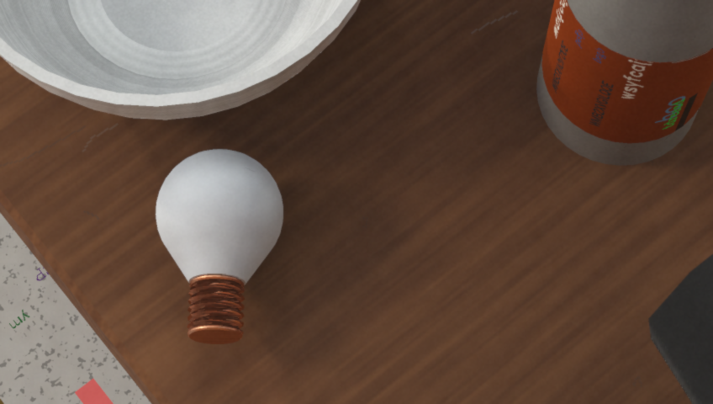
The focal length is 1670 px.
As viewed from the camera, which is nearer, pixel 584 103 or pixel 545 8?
pixel 584 103

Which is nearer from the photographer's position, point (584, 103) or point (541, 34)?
point (584, 103)

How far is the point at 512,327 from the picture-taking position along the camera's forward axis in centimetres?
42.5

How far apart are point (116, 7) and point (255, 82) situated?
2.84 inches

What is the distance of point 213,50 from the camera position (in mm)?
449

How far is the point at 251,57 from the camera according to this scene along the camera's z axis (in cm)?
44.5

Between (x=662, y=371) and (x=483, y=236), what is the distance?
0.06 meters

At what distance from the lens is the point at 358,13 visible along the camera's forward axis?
18.03 inches

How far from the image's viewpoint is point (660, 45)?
0.38 m

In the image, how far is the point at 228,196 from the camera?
404 mm

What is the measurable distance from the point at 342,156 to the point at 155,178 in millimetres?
50

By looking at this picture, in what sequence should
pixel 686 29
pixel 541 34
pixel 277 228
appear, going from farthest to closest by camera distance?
pixel 541 34 → pixel 277 228 → pixel 686 29

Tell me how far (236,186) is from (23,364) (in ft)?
2.46

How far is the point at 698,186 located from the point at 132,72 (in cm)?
15.3

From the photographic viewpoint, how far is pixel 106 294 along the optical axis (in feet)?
1.41

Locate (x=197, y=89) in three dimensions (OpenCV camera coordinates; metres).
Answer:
(-0.042, -0.030, 0.438)

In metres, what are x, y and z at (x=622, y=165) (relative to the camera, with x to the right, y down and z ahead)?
(0.070, -0.010, 0.441)

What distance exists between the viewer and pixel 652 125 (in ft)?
1.37

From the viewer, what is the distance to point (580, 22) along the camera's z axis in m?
0.39

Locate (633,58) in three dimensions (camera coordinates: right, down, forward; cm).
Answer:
(6.4, -3.3, 38.4)

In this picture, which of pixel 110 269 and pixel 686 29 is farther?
pixel 110 269

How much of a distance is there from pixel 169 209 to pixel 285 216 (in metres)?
0.04

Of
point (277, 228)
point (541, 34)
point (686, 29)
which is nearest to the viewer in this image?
point (686, 29)
